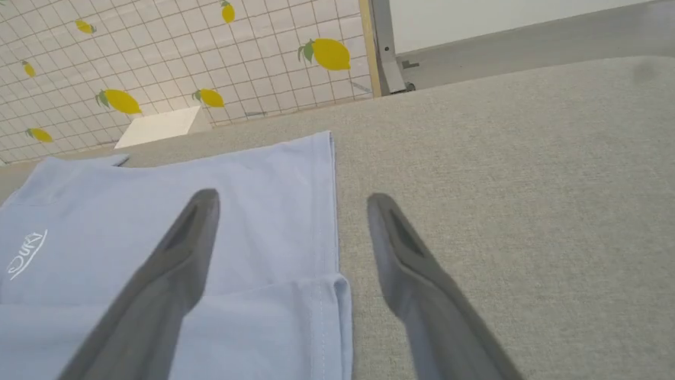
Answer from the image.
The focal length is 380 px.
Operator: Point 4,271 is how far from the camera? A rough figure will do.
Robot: 329 millimeters.
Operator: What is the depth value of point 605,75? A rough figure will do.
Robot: 381 millimeters.
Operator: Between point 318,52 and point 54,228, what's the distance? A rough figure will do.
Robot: 682 millimeters.
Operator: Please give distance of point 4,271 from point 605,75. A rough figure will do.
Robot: 613 millimeters.
